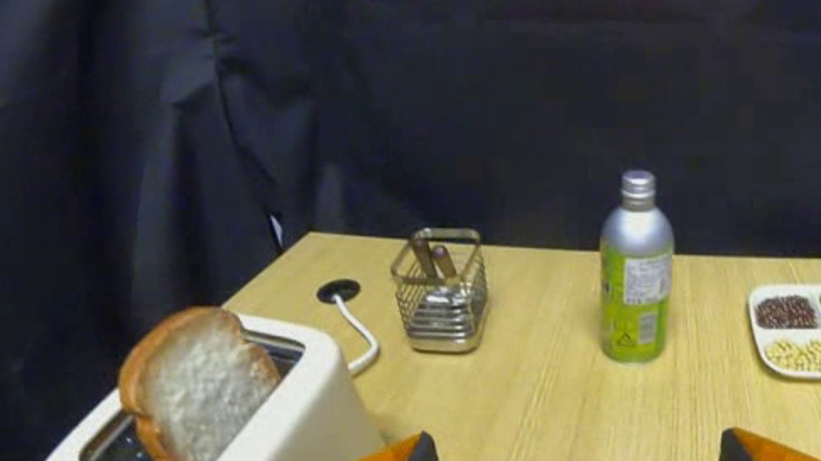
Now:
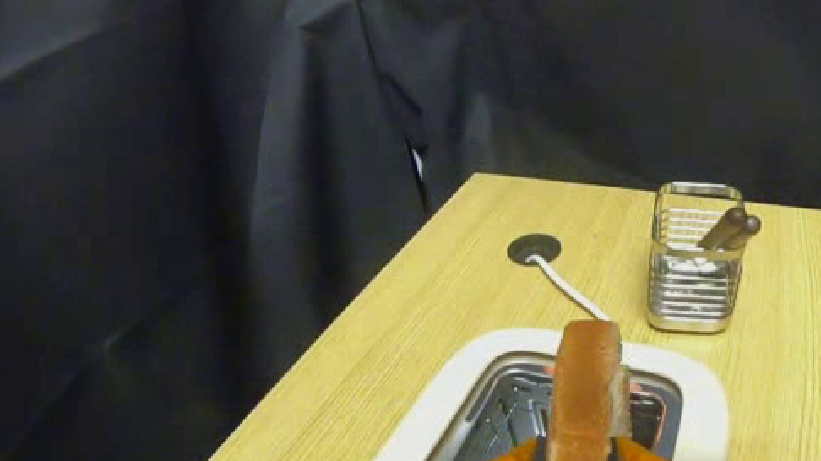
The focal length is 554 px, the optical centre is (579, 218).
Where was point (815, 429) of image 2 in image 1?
[526, 431]
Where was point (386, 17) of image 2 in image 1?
[243, 96]
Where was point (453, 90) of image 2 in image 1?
[305, 161]
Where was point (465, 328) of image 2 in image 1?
hidden
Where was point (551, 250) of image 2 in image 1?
[351, 292]
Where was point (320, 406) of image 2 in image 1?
hidden
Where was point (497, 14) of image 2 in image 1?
[331, 90]
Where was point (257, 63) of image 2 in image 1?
[136, 135]
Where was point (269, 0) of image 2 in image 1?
[146, 80]
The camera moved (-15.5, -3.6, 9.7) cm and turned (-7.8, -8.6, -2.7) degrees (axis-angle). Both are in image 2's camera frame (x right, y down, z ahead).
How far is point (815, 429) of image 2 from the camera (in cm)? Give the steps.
Same point in image 1: (526, 431)
Lens distortion: too large to triangulate
Depth ≈ 34.7 cm
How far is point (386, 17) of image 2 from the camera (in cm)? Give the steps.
Same point in image 1: (243, 96)
Lens distortion: too large to triangulate
Depth ≈ 78.5 cm
